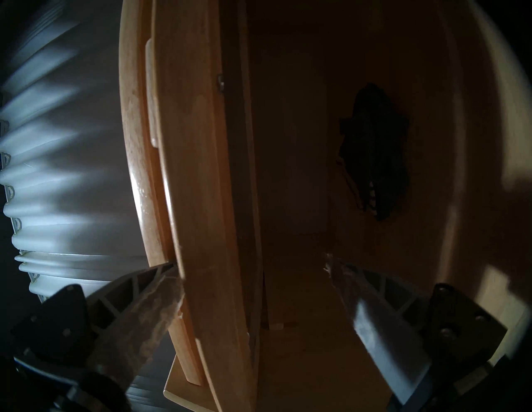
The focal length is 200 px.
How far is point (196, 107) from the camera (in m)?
0.062
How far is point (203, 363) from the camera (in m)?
0.085
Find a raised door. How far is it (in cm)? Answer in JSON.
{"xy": [199, 172], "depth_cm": 6.8}
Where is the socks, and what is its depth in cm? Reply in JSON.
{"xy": [374, 150], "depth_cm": 17.8}
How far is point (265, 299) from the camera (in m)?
0.230
